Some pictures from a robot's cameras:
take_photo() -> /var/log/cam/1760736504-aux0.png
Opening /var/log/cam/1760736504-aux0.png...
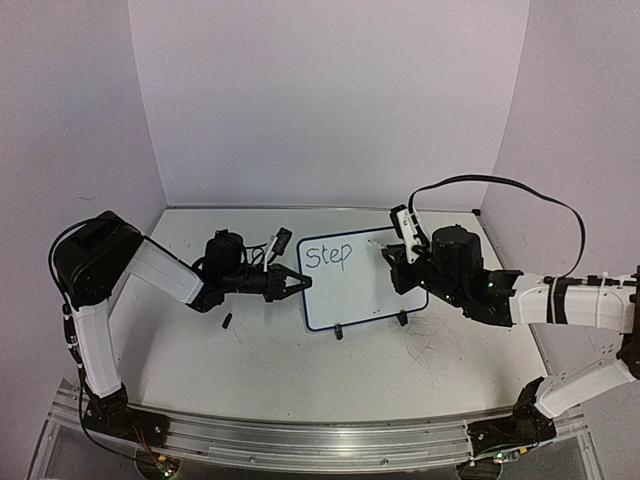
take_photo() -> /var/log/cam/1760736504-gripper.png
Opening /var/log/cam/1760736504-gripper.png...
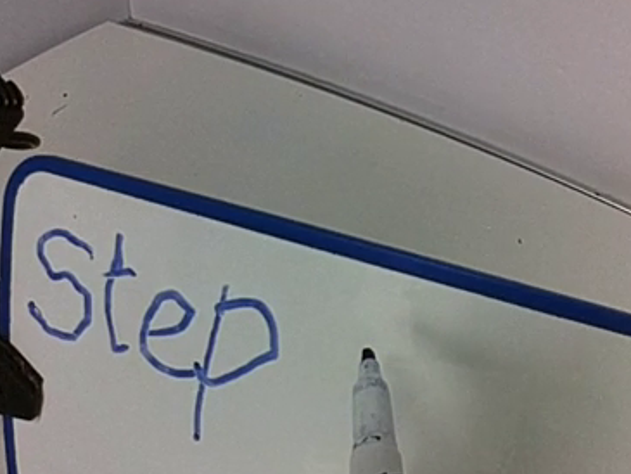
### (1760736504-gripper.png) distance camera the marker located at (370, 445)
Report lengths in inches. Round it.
about 4in

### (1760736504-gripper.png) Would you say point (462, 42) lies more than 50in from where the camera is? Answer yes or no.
no

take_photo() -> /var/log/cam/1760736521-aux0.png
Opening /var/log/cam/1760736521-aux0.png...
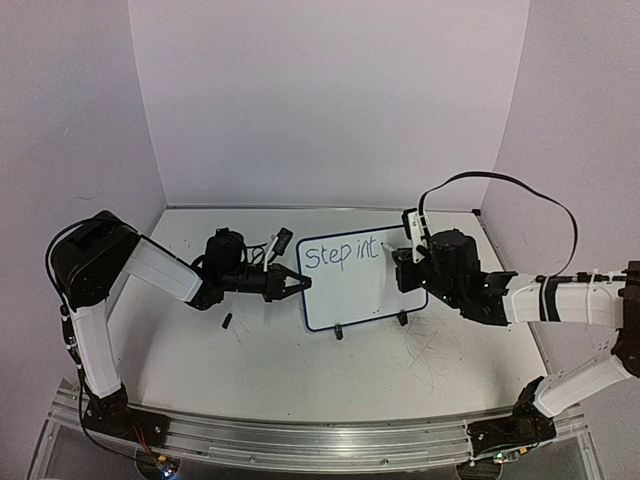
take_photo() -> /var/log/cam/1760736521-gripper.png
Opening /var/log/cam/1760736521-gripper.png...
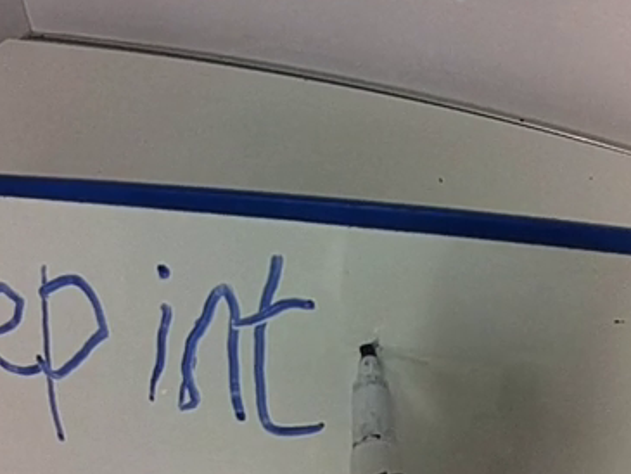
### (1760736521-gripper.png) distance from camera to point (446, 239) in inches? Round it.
about 5in

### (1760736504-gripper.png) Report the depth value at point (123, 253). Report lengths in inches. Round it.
about 7in

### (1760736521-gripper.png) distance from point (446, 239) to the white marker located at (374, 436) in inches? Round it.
about 2in

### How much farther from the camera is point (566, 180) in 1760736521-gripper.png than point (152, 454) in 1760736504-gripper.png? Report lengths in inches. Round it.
9in

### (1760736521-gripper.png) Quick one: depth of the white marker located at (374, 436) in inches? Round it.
about 4in

